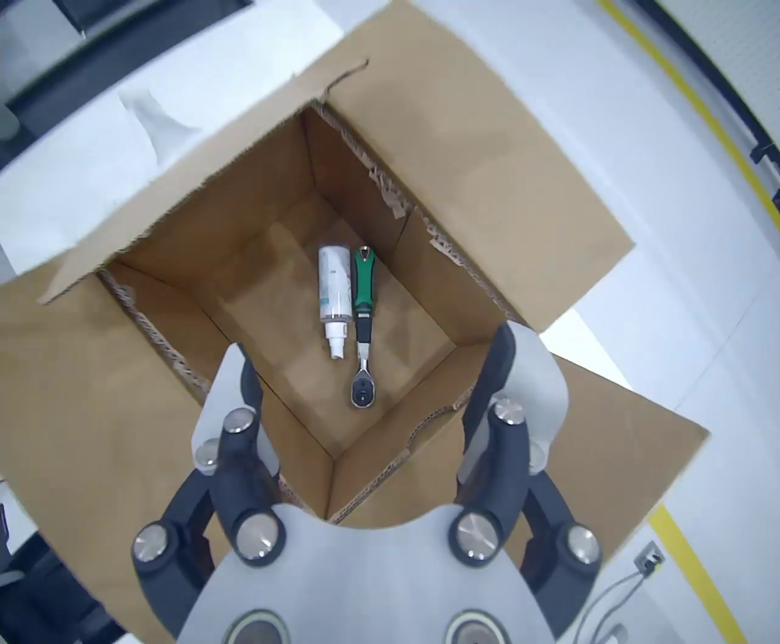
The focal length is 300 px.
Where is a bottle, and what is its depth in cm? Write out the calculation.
Pixel: (334, 258)
Endpoints: (334, 245), (337, 358)
Size in pixels = √((337 - 334)² + (358 - 245)²) = 113 px
Actual size ≈ 13.5 cm
Depth = focal length · actual size / size in pixels = 300 · 13.5 / 113 = 35.8 cm
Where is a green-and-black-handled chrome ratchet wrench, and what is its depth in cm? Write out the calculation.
Pixel: (364, 258)
Endpoints: (363, 246), (363, 407)
Size in pixels = 407 - 246 = 161 px
Actual size ≈ 19.9 cm
Depth = focal length · actual size / size in pixels = 300 · 19.9 / 161 = 37.1 cm
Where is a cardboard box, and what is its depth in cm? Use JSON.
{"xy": [399, 146], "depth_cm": 24.2}
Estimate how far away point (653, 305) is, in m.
1.133
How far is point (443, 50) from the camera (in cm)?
24.1
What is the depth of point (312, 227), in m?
0.387
